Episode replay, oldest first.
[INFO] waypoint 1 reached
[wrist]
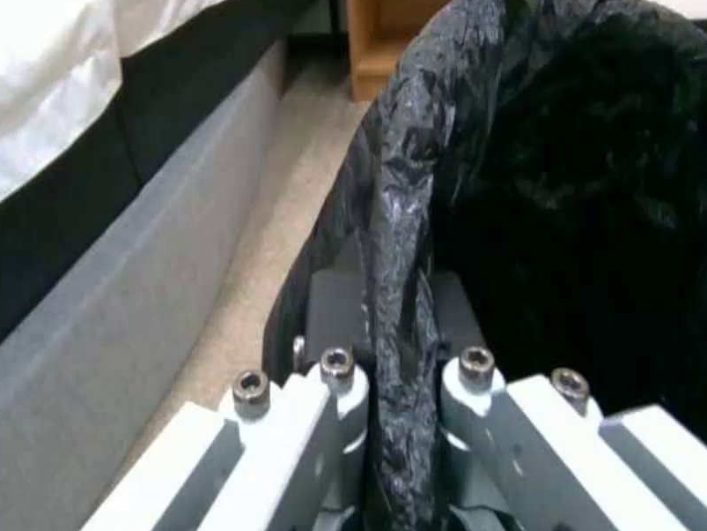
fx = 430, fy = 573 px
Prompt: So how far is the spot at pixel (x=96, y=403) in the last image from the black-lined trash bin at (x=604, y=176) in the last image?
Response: Just about 18.7 in.

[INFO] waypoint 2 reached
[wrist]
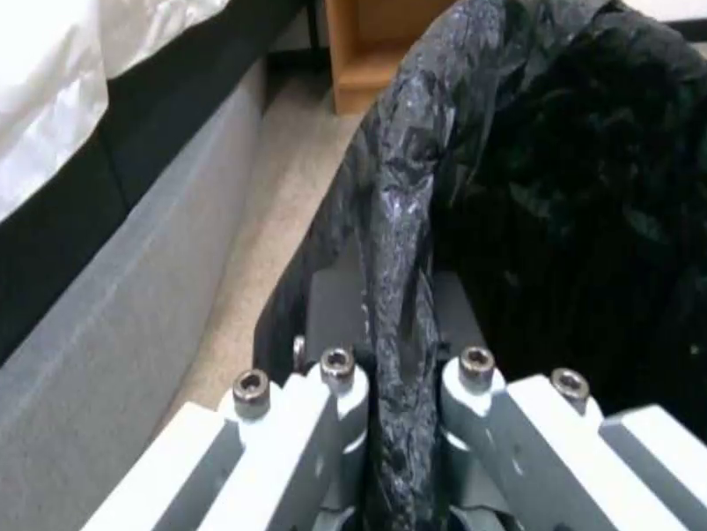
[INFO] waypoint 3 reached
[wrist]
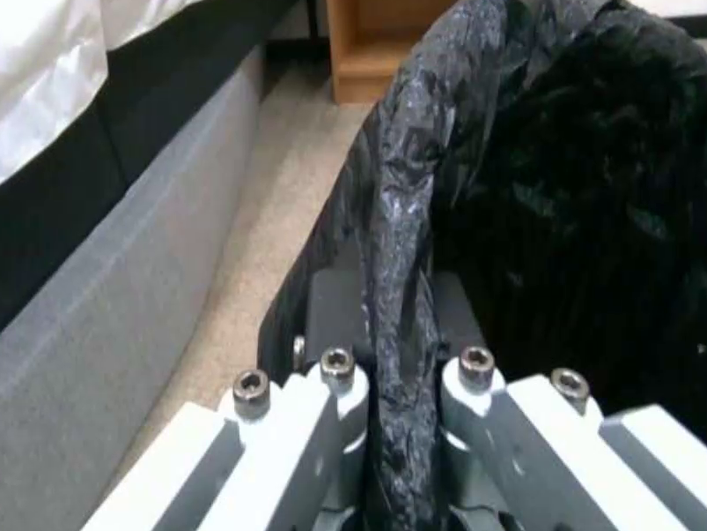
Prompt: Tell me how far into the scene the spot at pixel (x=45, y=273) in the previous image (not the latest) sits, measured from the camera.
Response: Approximately 15.6 in.

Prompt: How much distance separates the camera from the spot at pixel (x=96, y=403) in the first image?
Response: Around 17.2 in.

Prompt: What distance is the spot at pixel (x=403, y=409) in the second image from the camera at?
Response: The spot at pixel (x=403, y=409) in the second image sits about 3.7 in away.

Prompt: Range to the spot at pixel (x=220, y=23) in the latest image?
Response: Roughly 27.5 in.

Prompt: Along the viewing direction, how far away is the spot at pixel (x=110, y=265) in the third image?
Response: The depth is 17.3 in.

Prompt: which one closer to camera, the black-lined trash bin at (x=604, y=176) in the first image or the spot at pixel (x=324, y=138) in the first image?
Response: It's the black-lined trash bin at (x=604, y=176) in the first image.

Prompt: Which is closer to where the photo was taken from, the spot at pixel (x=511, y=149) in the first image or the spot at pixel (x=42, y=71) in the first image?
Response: It looks like the spot at pixel (x=511, y=149) in the first image is nearer.

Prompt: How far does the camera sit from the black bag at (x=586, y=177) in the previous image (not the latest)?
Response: Approximately 7.1 in.

